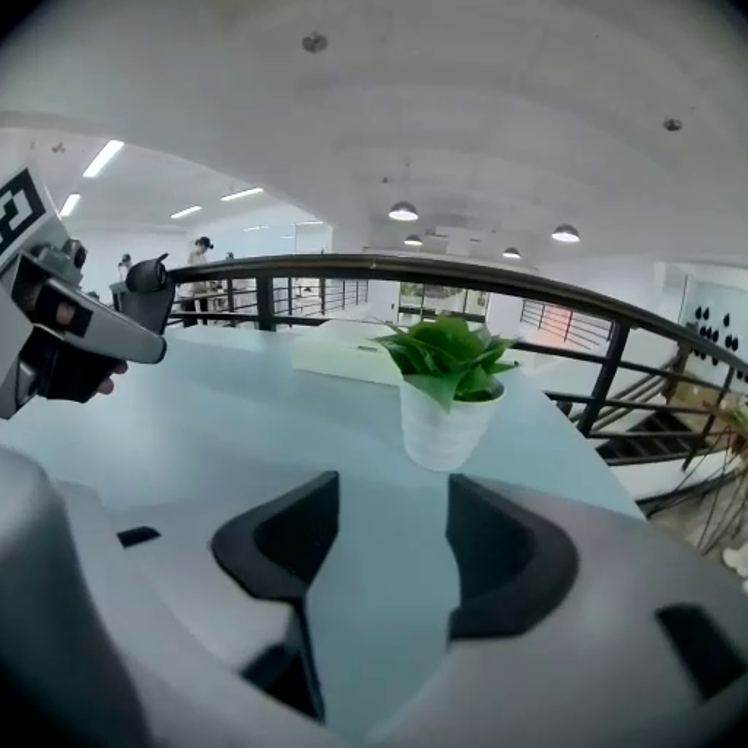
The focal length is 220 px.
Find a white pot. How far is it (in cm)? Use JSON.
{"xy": [444, 425], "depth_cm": 19.9}
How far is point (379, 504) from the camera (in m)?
0.179
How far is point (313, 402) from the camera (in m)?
0.323
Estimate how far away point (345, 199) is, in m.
4.296
